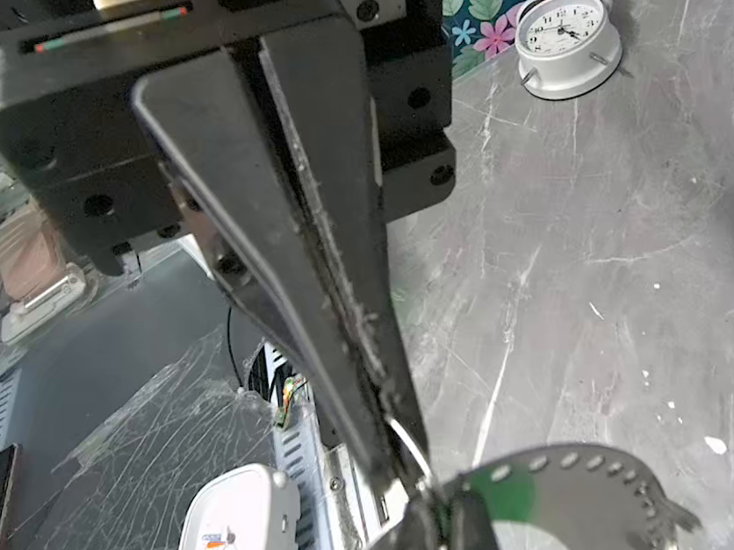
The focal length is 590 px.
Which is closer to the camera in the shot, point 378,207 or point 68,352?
point 378,207

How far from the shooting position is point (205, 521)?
0.516 meters

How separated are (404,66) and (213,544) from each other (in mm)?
445

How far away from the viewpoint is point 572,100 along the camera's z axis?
23.60 inches

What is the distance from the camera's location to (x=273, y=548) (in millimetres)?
470

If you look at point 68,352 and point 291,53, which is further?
point 68,352

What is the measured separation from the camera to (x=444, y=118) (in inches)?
6.38

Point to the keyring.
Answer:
[599, 491]

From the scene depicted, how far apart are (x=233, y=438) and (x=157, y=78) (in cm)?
50.7

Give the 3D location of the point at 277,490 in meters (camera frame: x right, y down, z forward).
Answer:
(-0.063, 0.149, 0.490)

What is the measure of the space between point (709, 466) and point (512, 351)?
0.162 meters

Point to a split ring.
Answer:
[411,447]

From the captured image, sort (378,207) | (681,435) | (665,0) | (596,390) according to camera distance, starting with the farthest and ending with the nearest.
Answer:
(665,0)
(596,390)
(681,435)
(378,207)

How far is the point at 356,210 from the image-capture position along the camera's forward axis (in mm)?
109

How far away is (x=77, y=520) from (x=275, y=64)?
0.627 m

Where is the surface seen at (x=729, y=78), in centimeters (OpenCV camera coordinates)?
(35.2, -17.8, 51.5)

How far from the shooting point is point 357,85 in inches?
4.56

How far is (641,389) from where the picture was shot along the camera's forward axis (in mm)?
425

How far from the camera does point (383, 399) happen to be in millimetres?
102
